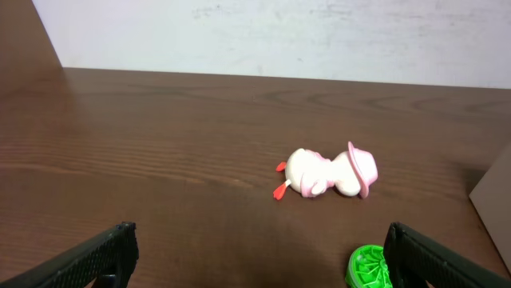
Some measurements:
If the green round toy near [368, 270] were slid right in the camera's view with the gripper held still, would the two get closer?
1: yes 2: no

2

If this image loads line by line from the bottom up, which of the pink duck toy near [314, 173] or the green round toy near [368, 270] appears on screen first?
1: the pink duck toy 2: the green round toy

2

Turned upside down, would this picture show the green round toy near [368, 270] on the gripper's left?
1: yes 2: no

1

